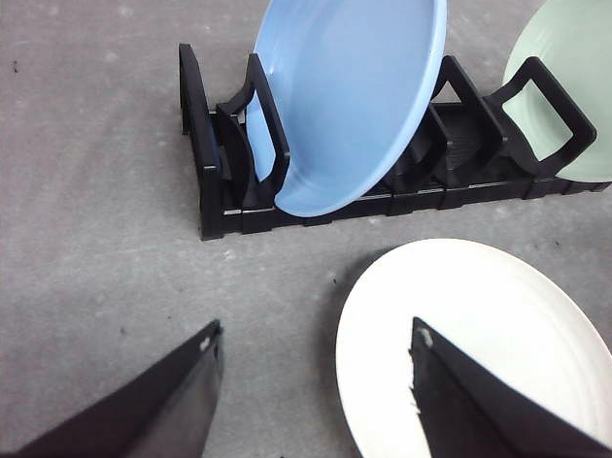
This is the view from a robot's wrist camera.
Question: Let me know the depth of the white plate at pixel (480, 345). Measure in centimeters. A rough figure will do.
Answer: ~32cm

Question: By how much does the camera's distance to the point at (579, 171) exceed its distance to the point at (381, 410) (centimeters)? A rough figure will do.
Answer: ~12cm

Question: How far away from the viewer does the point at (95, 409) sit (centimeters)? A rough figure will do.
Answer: ~8cm

